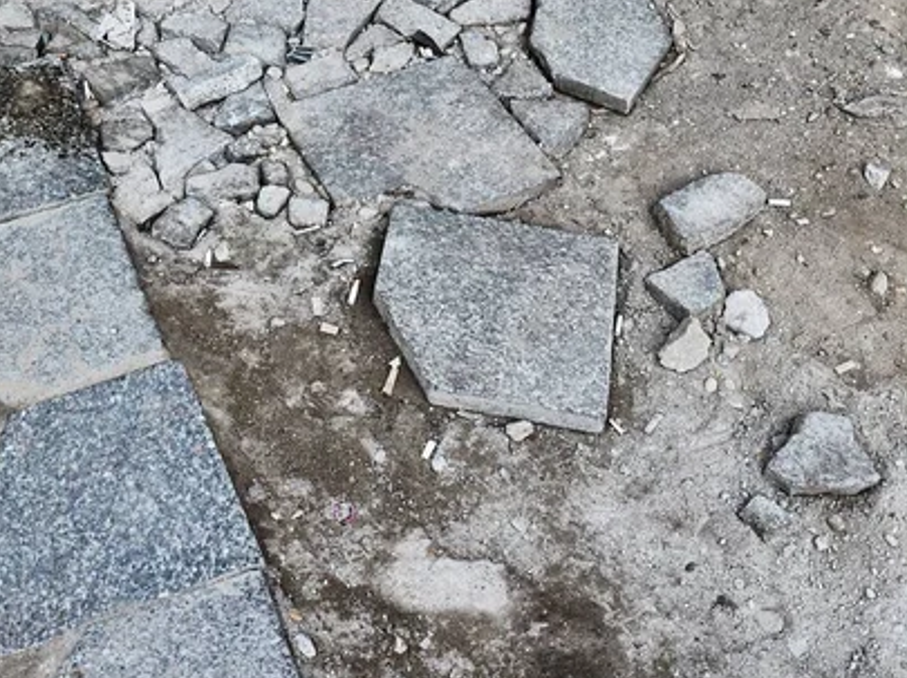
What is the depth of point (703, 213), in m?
3.768
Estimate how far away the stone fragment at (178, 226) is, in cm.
375.4
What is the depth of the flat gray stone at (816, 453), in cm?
323.0
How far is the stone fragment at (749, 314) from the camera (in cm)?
354.7
